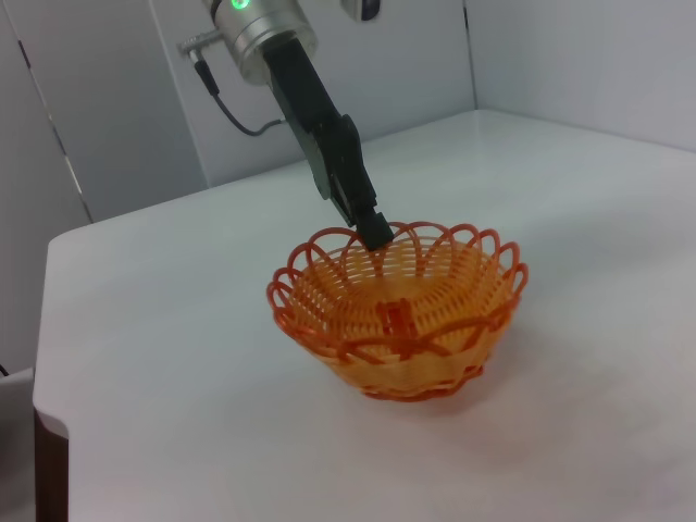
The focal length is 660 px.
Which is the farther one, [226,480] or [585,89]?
[585,89]

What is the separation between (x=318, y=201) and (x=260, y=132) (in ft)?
0.657

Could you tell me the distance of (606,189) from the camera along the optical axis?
58.1 centimetres

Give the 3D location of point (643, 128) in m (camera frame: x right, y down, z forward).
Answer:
(0.288, -0.134, 0.665)

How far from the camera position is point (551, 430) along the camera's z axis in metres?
0.323

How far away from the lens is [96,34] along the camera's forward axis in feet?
3.267

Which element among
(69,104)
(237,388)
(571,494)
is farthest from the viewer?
(69,104)

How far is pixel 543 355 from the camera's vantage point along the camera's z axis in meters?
0.379

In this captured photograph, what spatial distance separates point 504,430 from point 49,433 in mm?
290

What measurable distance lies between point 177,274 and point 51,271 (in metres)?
0.170

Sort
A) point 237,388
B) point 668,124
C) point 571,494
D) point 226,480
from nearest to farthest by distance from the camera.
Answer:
point 571,494 → point 226,480 → point 237,388 → point 668,124

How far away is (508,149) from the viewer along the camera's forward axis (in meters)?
0.746

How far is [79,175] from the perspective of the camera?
1.075 m

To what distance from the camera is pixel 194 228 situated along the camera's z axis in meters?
0.719

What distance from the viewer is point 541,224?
1.785 feet

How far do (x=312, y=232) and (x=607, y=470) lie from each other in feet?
1.293

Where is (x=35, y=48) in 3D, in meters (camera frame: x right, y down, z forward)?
(-0.475, -0.319, 0.988)

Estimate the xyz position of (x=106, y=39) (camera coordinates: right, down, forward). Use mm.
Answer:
(-375, -336, 1001)

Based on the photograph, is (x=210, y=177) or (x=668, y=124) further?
(x=210, y=177)

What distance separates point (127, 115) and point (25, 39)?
174 millimetres

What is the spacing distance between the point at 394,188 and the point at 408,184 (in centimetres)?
1.6

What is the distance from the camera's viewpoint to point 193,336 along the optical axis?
1.609 ft

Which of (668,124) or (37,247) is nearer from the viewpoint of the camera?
(668,124)
